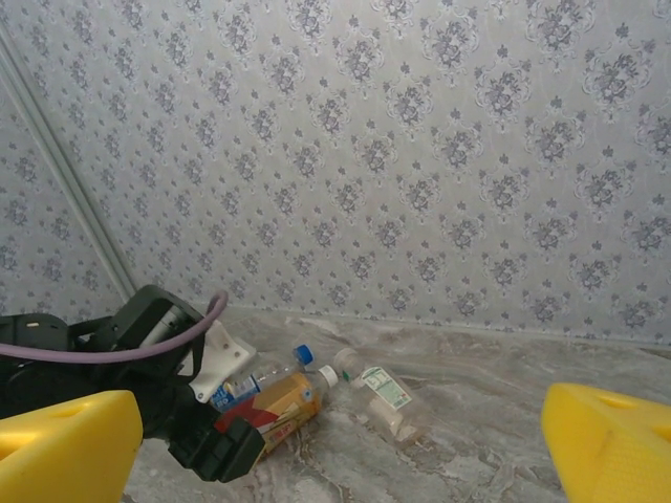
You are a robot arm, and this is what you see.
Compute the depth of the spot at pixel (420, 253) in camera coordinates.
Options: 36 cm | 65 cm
65 cm
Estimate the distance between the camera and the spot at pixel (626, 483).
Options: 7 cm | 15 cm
7 cm
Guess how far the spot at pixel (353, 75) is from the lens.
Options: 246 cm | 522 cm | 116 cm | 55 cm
55 cm
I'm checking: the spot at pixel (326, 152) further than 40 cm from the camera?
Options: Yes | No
Yes
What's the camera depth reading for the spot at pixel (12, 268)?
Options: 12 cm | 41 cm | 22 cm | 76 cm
76 cm
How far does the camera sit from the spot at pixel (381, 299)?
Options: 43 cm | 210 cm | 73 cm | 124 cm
73 cm
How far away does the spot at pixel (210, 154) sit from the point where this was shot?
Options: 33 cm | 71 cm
71 cm
